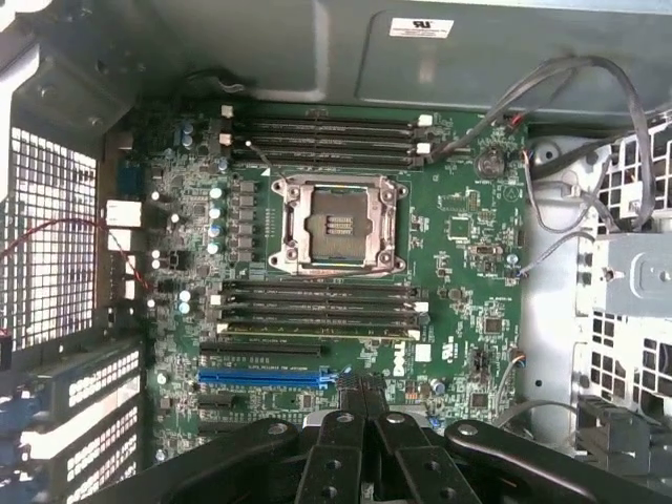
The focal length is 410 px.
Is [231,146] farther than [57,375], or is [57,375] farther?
[231,146]

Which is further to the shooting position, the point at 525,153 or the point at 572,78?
the point at 525,153

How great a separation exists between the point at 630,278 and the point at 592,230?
3.99 inches

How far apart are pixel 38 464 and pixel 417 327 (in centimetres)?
24.1

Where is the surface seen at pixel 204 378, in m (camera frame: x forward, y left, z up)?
(0.304, 0.096, -0.090)

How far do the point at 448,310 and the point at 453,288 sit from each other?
0.017 metres

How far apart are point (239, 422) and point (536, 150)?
31.9cm

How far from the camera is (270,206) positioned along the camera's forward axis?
313 mm

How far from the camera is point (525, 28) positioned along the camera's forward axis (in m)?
0.203

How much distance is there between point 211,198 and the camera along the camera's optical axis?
312mm

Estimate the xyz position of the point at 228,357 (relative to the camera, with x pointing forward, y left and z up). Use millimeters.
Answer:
(315, 81, -76)

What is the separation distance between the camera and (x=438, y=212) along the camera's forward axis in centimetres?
31.8

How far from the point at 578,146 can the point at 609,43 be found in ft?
0.463

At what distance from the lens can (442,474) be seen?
7.9cm

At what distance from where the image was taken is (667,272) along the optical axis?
0.797 ft

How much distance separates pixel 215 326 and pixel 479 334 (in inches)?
7.96

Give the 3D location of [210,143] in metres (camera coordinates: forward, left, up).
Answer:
(0.311, 0.094, 0.086)

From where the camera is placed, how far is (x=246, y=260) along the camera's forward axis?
1.025 ft

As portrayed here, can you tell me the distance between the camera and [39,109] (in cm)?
20.4

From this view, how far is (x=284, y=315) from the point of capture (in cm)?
31.2

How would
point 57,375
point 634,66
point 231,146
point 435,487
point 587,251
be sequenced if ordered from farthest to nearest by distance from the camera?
point 587,251 > point 231,146 > point 634,66 > point 57,375 > point 435,487

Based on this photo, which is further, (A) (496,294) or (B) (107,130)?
(A) (496,294)

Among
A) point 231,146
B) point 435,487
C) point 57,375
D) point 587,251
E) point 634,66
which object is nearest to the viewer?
point 435,487
